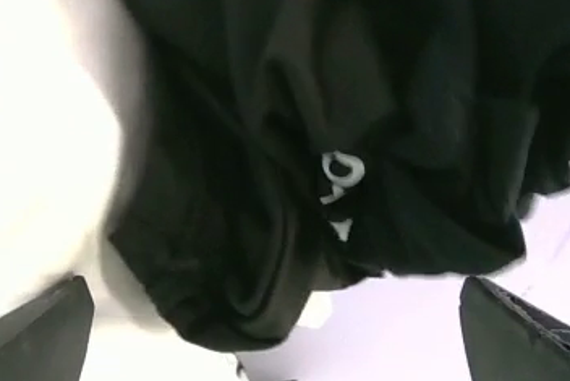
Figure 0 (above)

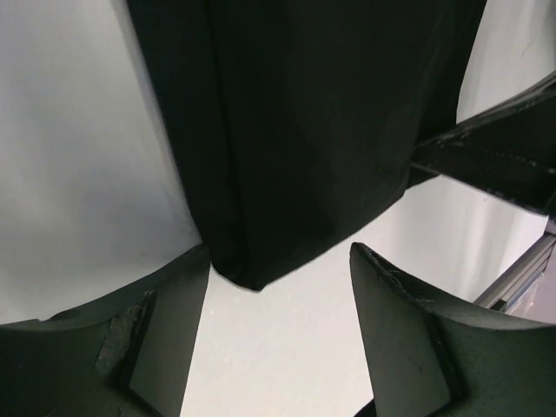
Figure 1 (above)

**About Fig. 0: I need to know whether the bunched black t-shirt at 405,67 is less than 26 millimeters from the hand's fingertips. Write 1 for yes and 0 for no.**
0

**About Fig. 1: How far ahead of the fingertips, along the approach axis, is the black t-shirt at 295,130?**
34 millimeters

